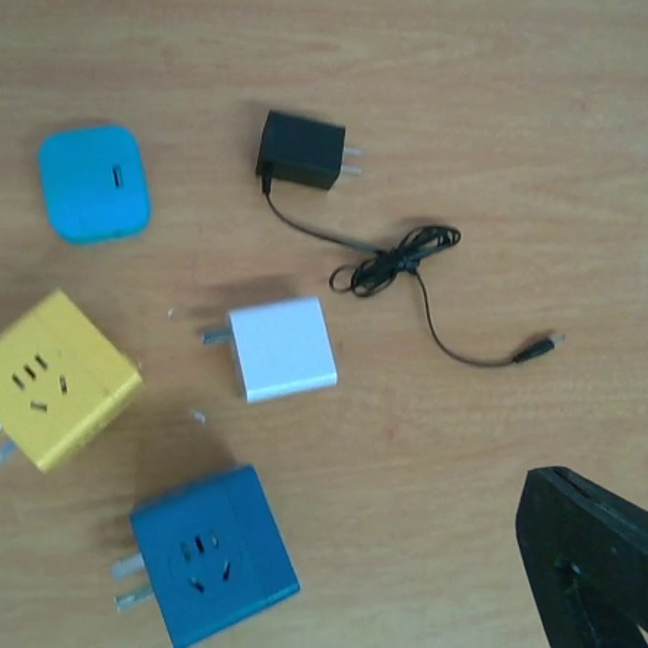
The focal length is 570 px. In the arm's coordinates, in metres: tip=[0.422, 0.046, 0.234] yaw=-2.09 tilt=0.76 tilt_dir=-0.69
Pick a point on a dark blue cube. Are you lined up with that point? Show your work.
Dark blue cube: at (214, 553)
Going straight down, the gripper lands at: (186, 475)
Offset right in the picture ≈ 0.011 m
Offset up in the picture ≈ -0.031 m
Picture right, in the arm's axes = (cos(yaw), sin(yaw)) = (cos(-2.09), sin(-2.09)) = (-0.496, -0.868)
Picture up, in the arm's axes = (-sin(yaw), cos(yaw)) = (0.868, -0.496)
Move = offset right × picture right + offset up × picture up = 0.011 × (-0.496, -0.868) + (-0.031) × (0.868, -0.496) = (-0.032, 0.006) m
Target = tip + move = (0.422, 0.046) + (-0.032, 0.006) = (0.390, 0.052) m
Distance to move = √((-0.032)² + 0.006²) = 0.033 m
Lined up (within 0.02 m)? 0.033 ≥ 0.02, so no
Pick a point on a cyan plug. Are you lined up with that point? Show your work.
Cyan plug: at (92, 183)
Going straight down, the gripper lands at: (186, 475)
Offset right in the picture ≈ -0.062 m
Offset up in the picture ≈ 0.157 m
Picture right, in the arm's axes = (cos(yaw), sin(yaw)) = (cos(-2.09), sin(-2.09)) = (-0.496, -0.868)
Picture up, in the arm's axes = (-sin(yaw), cos(yaw)) = (0.868, -0.496)
Move = offset right × picture right + offset up × picture up = -0.062 × (-0.496, -0.868) + 0.157 × (0.868, -0.496) = (0.167, -0.024) m
Target = tip + move = (0.422, 0.046) + (0.167, -0.024) = (0.589, 0.022) m
Distance to move = √(0.167² + (-0.024)²) = 0.169 m
Lined up (within 0.02 m)? 0.169 ≥ 0.02, so no
